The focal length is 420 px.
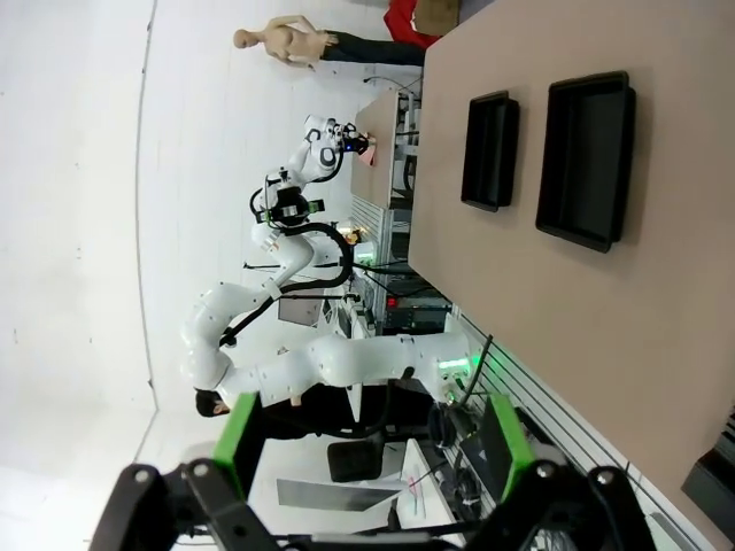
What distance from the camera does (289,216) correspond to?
0.954 metres

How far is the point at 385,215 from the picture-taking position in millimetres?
2007

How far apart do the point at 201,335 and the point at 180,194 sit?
2759 millimetres

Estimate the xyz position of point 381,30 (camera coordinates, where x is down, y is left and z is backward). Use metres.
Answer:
(-2.331, -0.131, -3.240)

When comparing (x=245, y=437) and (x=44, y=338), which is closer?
(x=245, y=437)

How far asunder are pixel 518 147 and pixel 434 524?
1.085 meters

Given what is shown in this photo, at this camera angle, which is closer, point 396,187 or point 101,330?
point 396,187

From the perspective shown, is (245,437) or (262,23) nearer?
(245,437)

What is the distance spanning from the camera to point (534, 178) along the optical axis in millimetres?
541

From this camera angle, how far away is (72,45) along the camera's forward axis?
262.7 cm

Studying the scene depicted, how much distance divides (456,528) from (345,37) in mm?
3160

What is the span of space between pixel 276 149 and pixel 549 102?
3201mm

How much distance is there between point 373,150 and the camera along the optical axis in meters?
2.253

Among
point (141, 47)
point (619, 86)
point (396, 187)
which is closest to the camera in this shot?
point (619, 86)

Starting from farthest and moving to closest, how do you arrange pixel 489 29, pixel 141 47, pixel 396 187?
pixel 141 47 > pixel 396 187 > pixel 489 29

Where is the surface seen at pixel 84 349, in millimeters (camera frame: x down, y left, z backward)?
(633, 2826, -3388)

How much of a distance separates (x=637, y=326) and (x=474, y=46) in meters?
0.618

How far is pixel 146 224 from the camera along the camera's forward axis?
324.6 centimetres

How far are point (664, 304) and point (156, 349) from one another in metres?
4.013

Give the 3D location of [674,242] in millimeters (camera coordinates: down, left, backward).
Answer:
(-40, -285, -304)

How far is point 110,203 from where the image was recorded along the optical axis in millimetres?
3124

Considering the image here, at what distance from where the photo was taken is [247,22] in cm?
296.9

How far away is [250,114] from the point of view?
320.7cm
